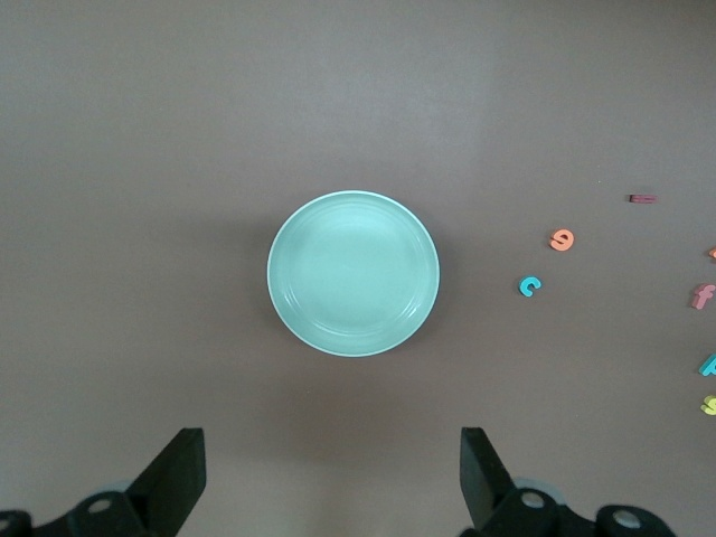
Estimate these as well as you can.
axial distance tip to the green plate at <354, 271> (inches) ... 14
